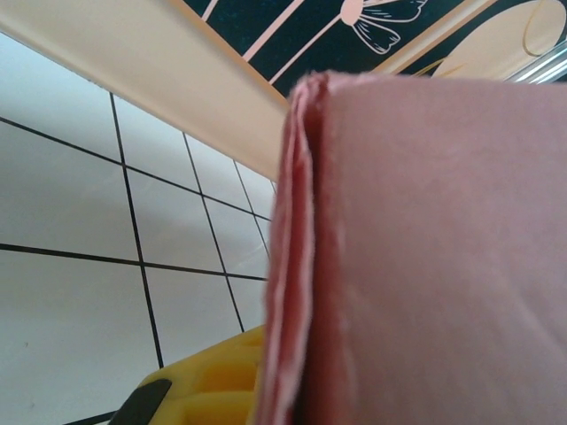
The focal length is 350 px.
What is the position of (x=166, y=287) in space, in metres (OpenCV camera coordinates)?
(-0.092, 0.058, 0.279)

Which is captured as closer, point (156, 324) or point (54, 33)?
point (156, 324)

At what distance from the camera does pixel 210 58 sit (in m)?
0.41

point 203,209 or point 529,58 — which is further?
point 529,58

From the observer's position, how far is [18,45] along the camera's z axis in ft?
0.95

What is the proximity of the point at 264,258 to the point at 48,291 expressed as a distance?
0.856ft

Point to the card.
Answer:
[426,257]

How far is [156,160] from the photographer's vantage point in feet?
1.18

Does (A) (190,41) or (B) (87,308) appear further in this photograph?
(A) (190,41)

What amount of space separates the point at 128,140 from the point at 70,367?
0.722 feet

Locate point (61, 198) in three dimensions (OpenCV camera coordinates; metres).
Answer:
(-0.154, -0.011, 0.243)

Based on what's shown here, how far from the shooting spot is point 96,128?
311 millimetres

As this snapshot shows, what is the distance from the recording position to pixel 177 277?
0.970 feet

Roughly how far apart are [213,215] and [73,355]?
21.7 cm

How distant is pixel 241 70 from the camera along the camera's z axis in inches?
17.20

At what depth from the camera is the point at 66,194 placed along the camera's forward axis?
0.25 metres

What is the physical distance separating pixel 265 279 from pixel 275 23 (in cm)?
29.6

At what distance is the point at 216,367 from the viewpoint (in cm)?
7.1
